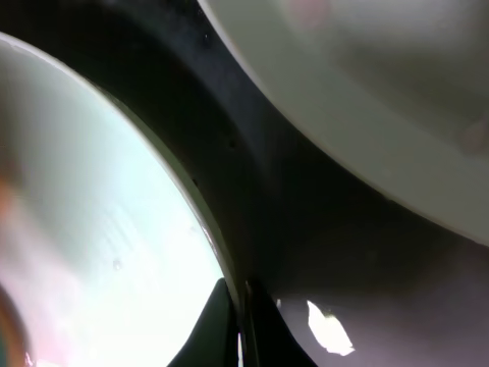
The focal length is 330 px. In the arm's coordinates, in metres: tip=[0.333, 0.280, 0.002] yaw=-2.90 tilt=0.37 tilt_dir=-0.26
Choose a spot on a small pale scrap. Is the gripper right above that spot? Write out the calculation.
Small pale scrap: pixel (325, 326)
Going straight down, the gripper lands at: (240, 287)
Error right in the image ≈ 0.026 m
Error up in the image ≈ -0.008 m
Image right, in the arm's axes = (cos(yaw), sin(yaw)) = (cos(-2.90), sin(-2.90)) = (-0.971, -0.239)
Image up, in the arm's axes = (-sin(yaw), cos(yaw)) = (0.239, -0.971)
Move = error right × image right + error up × image up = 0.026 × (-0.971, -0.239) + (-0.008) × (0.239, -0.971) = (-0.027, 0.002) m
Target = tip + move = (0.333, 0.280) + (-0.027, 0.002) = (0.306, 0.282) m
Length of the move = √((-0.027)² + 0.002²) = 0.027 m
Lined up (within 0.02 m)? 0.027 ≥ 0.02, so no
